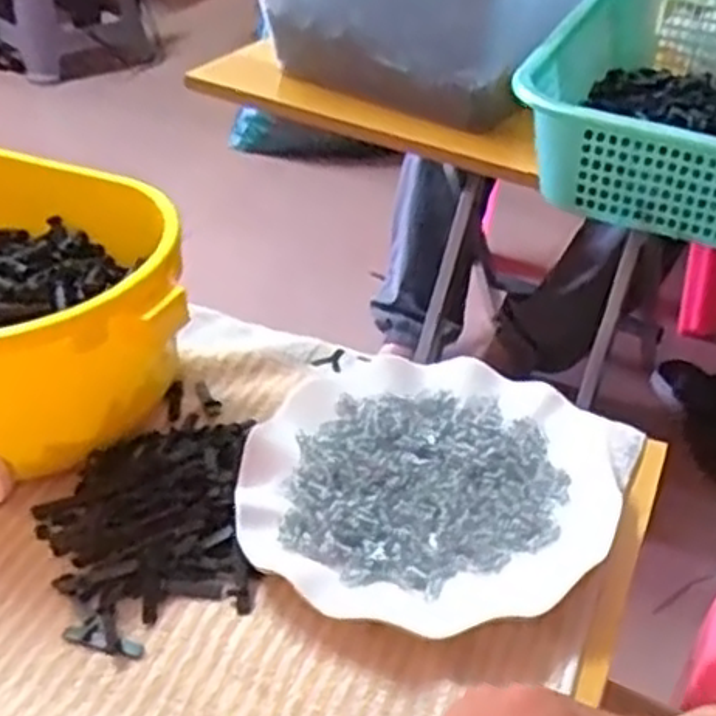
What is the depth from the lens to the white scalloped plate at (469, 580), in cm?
46.3
